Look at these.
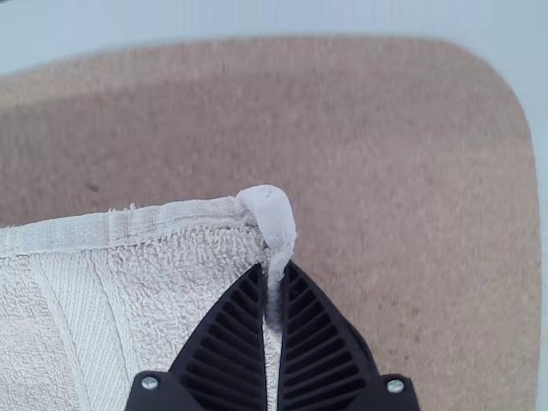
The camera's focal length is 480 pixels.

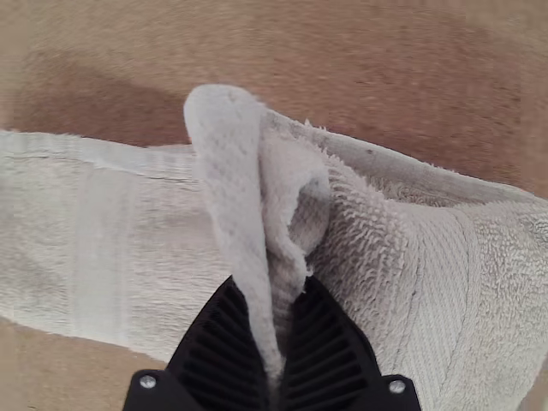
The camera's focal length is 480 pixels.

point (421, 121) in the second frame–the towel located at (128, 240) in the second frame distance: 13.0cm
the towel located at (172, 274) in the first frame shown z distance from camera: 16.6cm
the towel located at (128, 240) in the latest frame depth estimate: 17.5cm
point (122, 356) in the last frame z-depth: 20.2cm
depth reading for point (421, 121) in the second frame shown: 19.1cm
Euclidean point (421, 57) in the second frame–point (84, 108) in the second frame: 15.4cm
